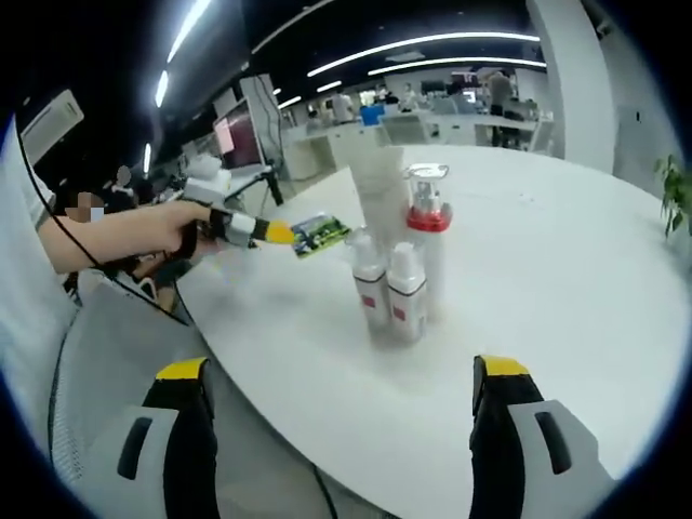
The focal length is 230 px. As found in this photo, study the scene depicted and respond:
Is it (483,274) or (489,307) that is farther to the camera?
(483,274)

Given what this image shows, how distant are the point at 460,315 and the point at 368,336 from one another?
4.42 inches

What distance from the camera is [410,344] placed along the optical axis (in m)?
0.231

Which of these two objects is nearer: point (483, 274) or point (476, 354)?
point (476, 354)

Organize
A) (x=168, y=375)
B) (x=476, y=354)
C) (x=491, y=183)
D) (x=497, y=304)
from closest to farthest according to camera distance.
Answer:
(x=168, y=375), (x=476, y=354), (x=497, y=304), (x=491, y=183)

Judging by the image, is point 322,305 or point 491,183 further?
point 491,183

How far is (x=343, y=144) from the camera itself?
2.692 metres

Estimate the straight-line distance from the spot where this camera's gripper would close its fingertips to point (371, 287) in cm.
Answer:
9.1

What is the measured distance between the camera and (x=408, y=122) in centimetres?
167.0

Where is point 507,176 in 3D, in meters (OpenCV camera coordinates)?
(0.482, -0.244, 0.508)

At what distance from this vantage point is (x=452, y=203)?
45.1cm

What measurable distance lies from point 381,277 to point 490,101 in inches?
176.50

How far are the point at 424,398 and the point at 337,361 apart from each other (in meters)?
0.103

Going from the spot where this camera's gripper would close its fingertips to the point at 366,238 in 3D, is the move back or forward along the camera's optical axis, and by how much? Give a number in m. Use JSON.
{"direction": "forward", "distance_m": 0.070}

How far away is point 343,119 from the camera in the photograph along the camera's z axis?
3.638 m

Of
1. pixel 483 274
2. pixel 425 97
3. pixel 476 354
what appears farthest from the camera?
pixel 425 97

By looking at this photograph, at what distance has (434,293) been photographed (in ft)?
0.731

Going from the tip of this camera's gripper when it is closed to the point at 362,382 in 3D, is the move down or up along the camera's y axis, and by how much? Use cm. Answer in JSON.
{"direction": "down", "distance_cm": 6.9}

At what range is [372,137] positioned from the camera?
7.677 ft

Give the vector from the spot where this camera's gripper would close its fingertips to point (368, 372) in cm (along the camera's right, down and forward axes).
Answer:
(1.6, 6.1, 9.0)

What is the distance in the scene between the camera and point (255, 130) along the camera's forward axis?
0.560 metres

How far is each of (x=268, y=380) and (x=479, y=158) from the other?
0.919m

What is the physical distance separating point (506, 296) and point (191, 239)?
43.3 centimetres

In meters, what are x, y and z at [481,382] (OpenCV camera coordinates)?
(0.058, 0.051, 0.073)

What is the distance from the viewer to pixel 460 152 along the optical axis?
782mm

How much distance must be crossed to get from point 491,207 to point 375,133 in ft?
7.480

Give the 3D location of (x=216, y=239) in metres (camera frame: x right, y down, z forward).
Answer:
(-0.187, -0.031, 0.304)
